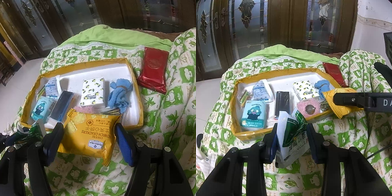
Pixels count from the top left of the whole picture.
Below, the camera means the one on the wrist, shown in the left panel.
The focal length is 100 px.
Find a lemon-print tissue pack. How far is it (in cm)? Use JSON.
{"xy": [93, 91], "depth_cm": 22.4}
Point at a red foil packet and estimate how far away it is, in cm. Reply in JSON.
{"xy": [153, 70], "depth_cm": 20.0}
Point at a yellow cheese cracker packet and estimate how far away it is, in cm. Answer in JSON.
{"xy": [90, 135], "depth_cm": 9.9}
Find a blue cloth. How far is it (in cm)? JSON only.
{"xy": [119, 94], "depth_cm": 18.6}
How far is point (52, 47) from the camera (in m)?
1.451
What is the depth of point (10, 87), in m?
1.709
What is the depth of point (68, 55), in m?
0.363
